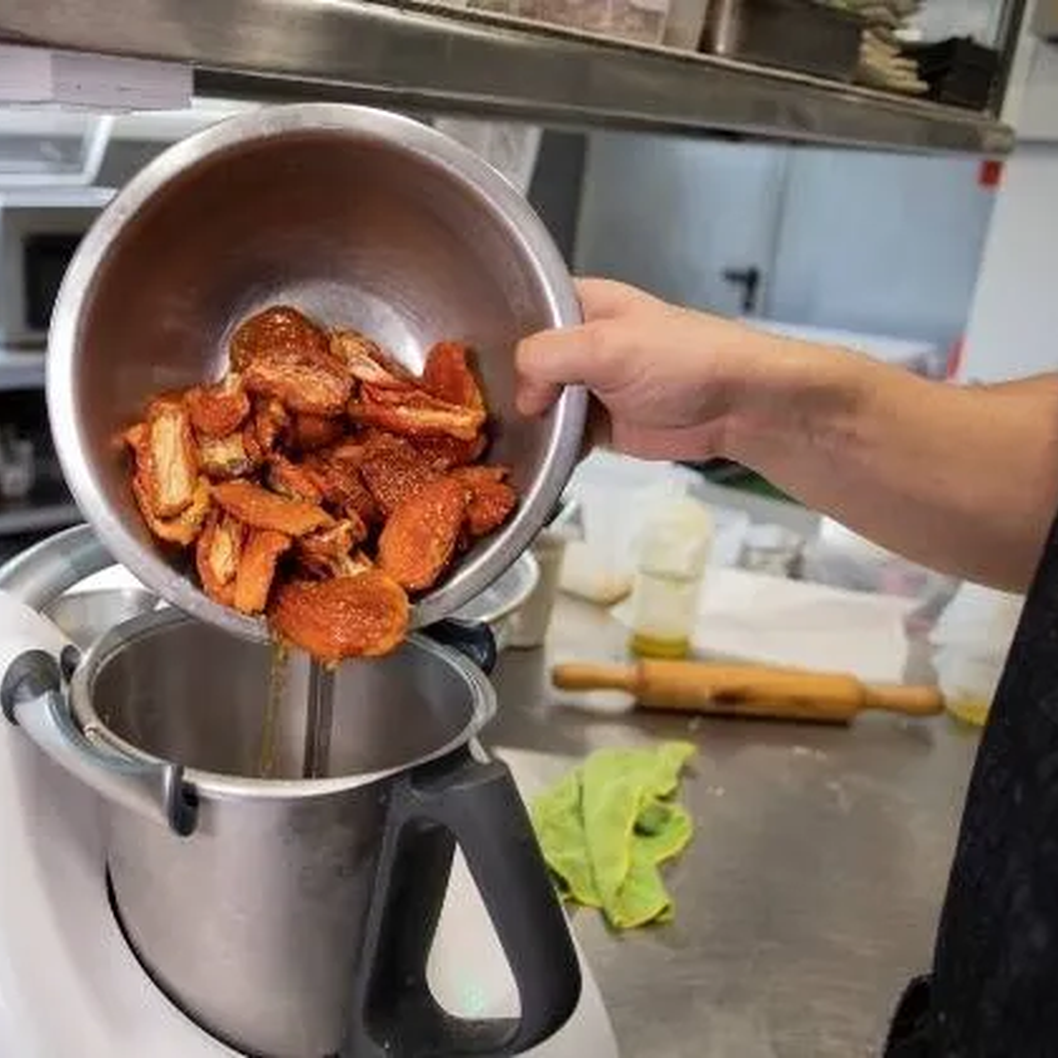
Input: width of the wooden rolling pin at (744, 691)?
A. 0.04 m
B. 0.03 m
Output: A
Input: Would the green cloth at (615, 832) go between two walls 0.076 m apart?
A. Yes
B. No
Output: B
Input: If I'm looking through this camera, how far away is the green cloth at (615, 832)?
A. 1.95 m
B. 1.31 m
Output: B
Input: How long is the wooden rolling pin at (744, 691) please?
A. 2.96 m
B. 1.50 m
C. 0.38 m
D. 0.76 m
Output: C
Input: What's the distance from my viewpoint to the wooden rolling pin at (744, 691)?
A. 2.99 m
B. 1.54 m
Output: B
